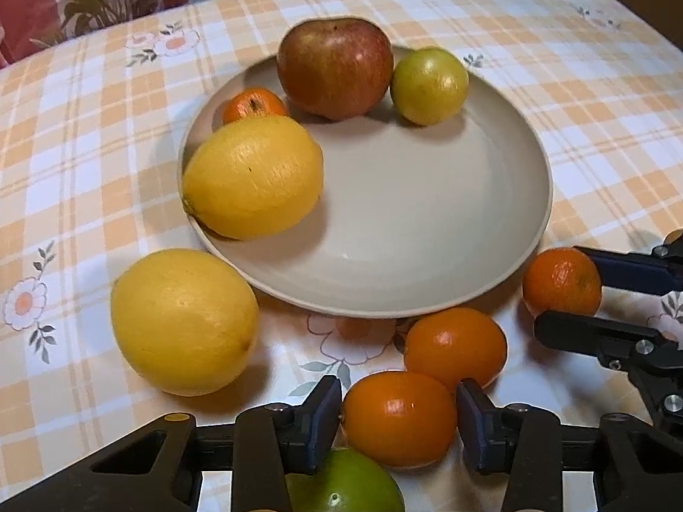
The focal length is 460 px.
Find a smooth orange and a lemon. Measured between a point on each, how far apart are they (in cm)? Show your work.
Smooth orange: pixel (397, 415), depth ≈ 14.4 cm
Lemon: pixel (184, 310), depth ≈ 14.4 cm
Offset across the image ≈ 8.0 cm
Depth offset = 14.4 - 14.4 = 0.0 cm
Distance = √(offset across the image² + depth offset²) = √(8.0² + 0.0²) = 8.0 cm
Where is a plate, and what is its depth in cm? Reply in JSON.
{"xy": [420, 220], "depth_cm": 23.4}
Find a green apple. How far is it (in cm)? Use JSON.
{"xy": [349, 481], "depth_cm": 13.0}
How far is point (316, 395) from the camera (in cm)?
12.8
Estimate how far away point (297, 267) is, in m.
0.208
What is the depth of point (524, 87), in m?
0.314
